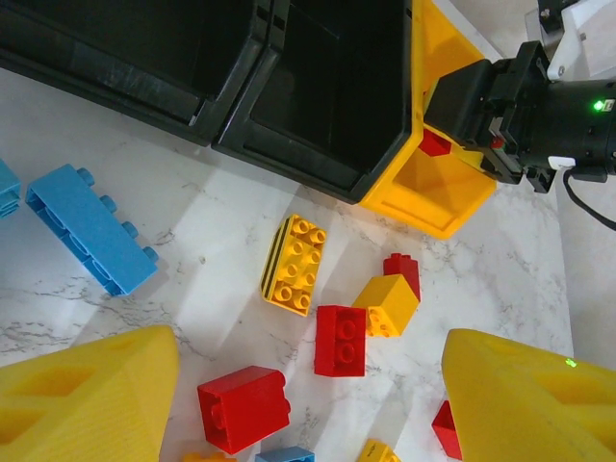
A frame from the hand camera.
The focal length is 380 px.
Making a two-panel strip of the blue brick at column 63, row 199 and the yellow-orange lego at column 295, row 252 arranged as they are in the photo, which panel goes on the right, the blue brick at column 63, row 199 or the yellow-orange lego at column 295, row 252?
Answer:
The yellow-orange lego.
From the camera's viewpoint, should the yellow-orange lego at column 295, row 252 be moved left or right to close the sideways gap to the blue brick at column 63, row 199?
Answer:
Left.
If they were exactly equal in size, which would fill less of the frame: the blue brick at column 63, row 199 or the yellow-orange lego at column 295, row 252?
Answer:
The yellow-orange lego.
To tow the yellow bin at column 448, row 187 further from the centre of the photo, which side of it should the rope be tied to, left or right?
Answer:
Right.
